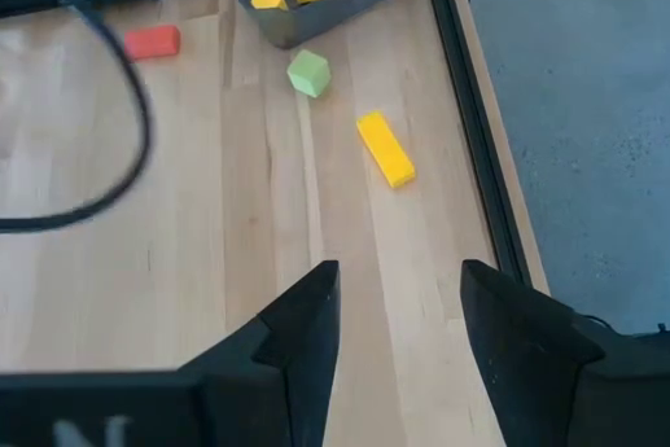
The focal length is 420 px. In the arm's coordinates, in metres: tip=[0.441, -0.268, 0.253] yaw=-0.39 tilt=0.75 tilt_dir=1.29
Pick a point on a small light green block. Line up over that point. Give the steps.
Small light green block: pixel (309, 71)
Spot straight below the gripper: (403, 353)
Gap right in the image ≈ -0.081 m
Gap up in the image ≈ 0.261 m
Image right, in the arm's axes = (cos(yaw), sin(yaw)) = (cos(-0.39), sin(-0.39)) = (0.925, -0.380)
Image up, in the arm's axes = (-sin(yaw), cos(yaw)) = (0.380, 0.925)
Move = gap right × image right + gap up × image up = -0.081 × (0.925, -0.380) + 0.261 × (0.380, 0.925) = (0.024, 0.272) m
Goal = tip + move = (0.441, -0.268) + (0.024, 0.272) = (0.465, 0.004) m
Length of the move = √(0.024² + 0.272²) = 0.273 m
Lined up to begin with (within 0.02 m)? 0.273 ≥ 0.02, so no
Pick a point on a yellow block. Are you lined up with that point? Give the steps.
Yellow block: pixel (379, 136)
Spot straight below the gripper: (403, 353)
Gap right in the image ≈ -0.015 m
Gap up in the image ≈ 0.195 m
Image right, in the arm's axes = (cos(yaw), sin(yaw)) = (cos(-0.39), sin(-0.39)) = (0.925, -0.380)
Image up, in the arm's axes = (-sin(yaw), cos(yaw)) = (0.380, 0.925)
Move = gap right × image right + gap up × image up = -0.015 × (0.925, -0.380) + 0.195 × (0.380, 0.925) = (0.060, 0.186) m
Goal = tip + move = (0.441, -0.268) + (0.060, 0.186) = (0.501, -0.082) m
Length of the move = √(0.060² + 0.186²) = 0.195 m
Lined up (within 0.02 m)? 0.195 ≥ 0.02, so no
